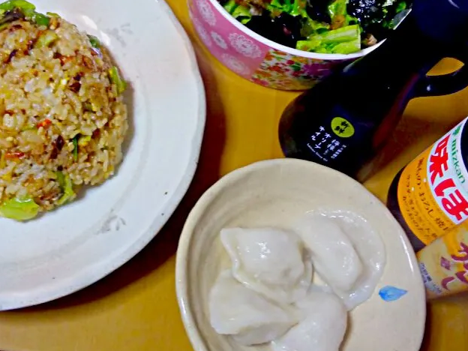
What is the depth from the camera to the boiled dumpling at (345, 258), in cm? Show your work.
Edges: (308, 212), (372, 294)
Actual size across the line of sight: about 5.6 cm
Apparent size = sqrt((372 - 308)^2 + (294 - 212)^2) = 104 px
Focal length: about 730 px
Depth = focal length * actual size / apparent size = 730 * 5.6 / 104 = 39.3 cm
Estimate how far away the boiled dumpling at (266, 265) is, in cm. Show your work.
Edges: (231, 267), (312, 267)
Actual size across the line of sight: about 4.3 cm
Apparent size = 312 - 231 = 81 px
Depth = focal length * actual size / apparent size = 730 * 4.3 / 81 = 38.8 cm
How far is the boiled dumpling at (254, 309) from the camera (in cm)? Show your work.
Edges: (212, 286), (286, 332)
Actual size across the line of sight: about 4.4 cm
Apparent size = sqrt((286 - 212)^2 + (332 - 286)^2) = 87 px
Depth = focal length * actual size / apparent size = 730 * 4.4 / 87 = 36.9 cm
